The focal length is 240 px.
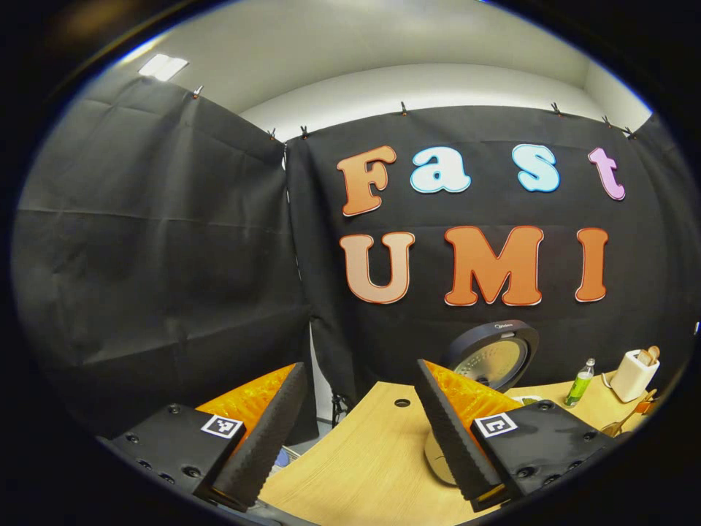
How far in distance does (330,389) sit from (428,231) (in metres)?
1.038

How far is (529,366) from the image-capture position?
62.5cm

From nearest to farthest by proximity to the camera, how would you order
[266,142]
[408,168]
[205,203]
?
[205,203], [408,168], [266,142]

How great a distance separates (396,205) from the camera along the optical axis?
2.991 feet

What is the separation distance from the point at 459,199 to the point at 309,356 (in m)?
1.072

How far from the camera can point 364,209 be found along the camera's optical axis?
97.9cm

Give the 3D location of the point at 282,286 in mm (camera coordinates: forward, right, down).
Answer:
(1003, -305, 116)

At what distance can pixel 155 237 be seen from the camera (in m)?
0.491

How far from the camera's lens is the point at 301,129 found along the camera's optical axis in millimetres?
1119

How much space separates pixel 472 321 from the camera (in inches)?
30.17

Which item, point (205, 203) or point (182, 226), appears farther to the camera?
point (205, 203)

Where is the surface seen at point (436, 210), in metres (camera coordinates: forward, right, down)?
(0.835, 0.329, -0.233)

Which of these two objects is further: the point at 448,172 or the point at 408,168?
the point at 408,168

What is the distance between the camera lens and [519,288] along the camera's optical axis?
678 millimetres

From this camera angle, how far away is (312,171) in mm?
1125

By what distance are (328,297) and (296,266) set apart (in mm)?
238

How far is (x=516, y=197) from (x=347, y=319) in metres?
0.971

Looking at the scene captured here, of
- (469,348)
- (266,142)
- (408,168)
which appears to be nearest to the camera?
(469,348)

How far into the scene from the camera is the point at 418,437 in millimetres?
473

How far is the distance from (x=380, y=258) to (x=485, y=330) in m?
0.635

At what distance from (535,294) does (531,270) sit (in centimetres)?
10.0

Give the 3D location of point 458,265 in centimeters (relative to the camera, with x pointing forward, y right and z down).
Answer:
(79.3, 39.5, 1.0)

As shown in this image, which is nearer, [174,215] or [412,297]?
[174,215]
